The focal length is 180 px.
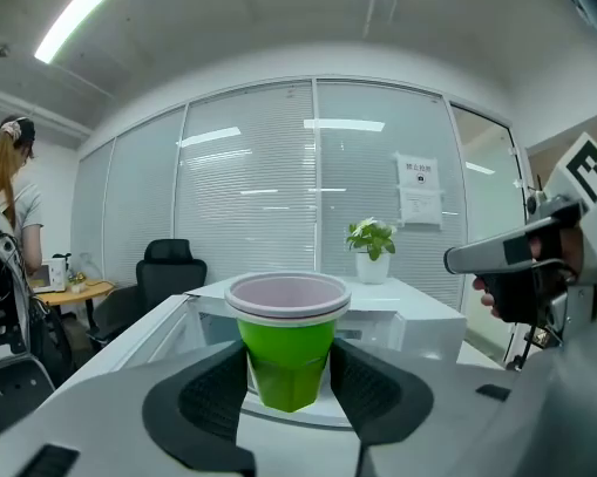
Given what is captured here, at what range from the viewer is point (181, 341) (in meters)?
0.238

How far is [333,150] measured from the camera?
118.9cm

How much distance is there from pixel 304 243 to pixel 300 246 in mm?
33

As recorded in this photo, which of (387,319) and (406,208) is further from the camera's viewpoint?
(406,208)

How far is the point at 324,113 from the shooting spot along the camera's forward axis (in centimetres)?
120.8

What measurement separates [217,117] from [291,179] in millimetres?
893

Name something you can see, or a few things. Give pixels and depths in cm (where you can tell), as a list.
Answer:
- white microwave [412,332]: 18.8 cm
- person [7,211]
- cup [289,352]

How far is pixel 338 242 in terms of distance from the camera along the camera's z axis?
3.815 ft

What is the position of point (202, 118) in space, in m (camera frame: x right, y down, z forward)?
(-0.822, -1.076, 1.302)

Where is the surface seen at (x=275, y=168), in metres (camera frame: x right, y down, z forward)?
(-0.161, -0.501, 1.218)

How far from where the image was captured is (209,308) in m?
0.278

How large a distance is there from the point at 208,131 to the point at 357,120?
46.55 inches

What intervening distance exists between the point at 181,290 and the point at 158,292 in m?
0.191

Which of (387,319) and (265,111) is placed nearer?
(387,319)

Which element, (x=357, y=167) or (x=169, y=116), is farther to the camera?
(x=169, y=116)

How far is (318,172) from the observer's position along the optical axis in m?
1.186

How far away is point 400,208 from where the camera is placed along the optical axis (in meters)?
1.136

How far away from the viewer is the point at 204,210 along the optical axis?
4.124 feet
